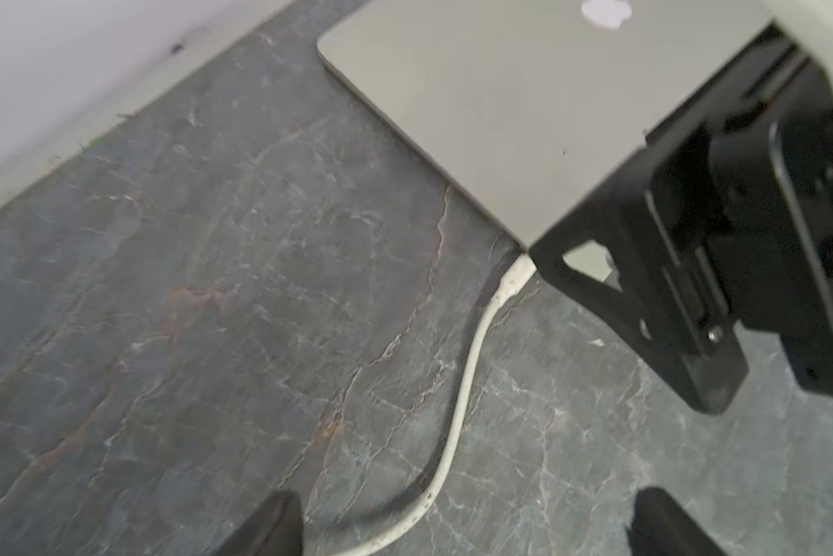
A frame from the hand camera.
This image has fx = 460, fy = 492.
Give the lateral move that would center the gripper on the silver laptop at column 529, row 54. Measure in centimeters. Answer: right: 4.5
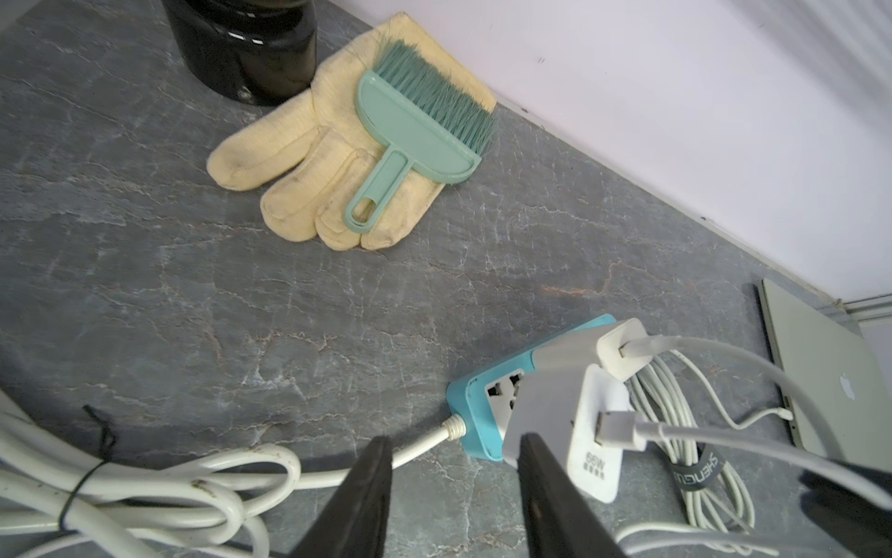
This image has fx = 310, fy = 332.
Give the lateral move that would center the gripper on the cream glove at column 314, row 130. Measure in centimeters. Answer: left: 10.2
